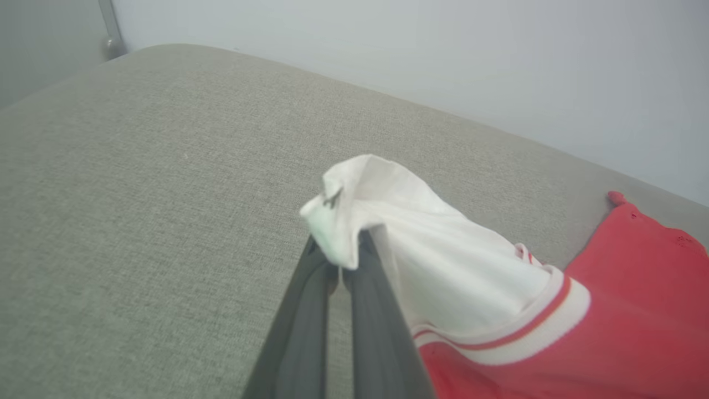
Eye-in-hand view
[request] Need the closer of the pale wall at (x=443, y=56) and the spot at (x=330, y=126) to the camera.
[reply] spot at (x=330, y=126)
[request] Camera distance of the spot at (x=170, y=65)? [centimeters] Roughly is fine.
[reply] 32
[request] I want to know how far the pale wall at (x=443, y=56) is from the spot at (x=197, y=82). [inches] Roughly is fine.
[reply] 17
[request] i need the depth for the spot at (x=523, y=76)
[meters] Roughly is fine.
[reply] 0.52
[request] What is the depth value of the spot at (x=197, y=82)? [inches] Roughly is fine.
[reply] 12
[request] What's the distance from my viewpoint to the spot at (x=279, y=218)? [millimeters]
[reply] 190
